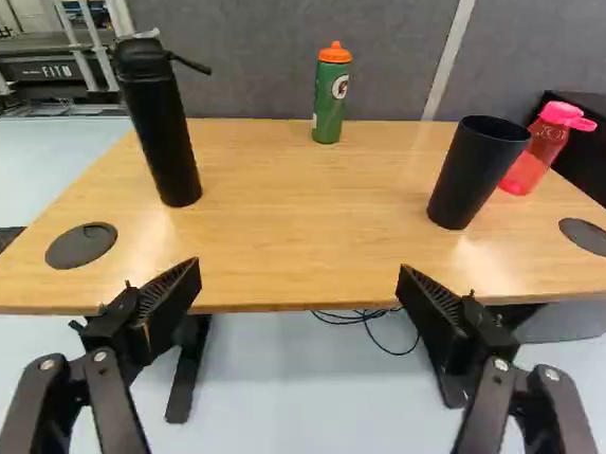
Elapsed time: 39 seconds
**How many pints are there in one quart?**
Two pints

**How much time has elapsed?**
39 seconds

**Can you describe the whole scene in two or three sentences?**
Several drink containers stand on a wooden tabletop in front of a grey panel. Two black gripper jaws reach in from the bottom of the view, and some dark cables lie below the table's near edge.

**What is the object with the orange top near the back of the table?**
It is a sports water bottle.

**What's the grasp width for the green bottle seen at <330, 94> (inches)?**
2.9

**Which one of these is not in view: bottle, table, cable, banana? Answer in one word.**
Banana

